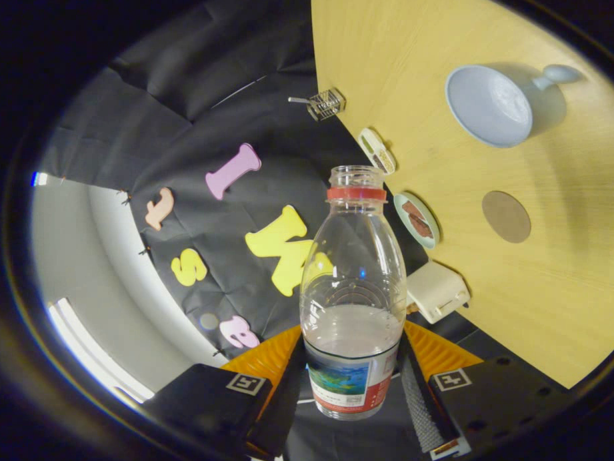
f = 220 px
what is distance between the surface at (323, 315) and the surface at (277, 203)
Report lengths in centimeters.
77.2 cm
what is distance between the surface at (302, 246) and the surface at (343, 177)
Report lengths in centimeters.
74.2 cm
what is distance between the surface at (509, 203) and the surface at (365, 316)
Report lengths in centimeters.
27.6 cm
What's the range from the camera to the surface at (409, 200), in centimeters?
51.0 cm
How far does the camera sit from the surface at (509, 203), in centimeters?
19.5 cm
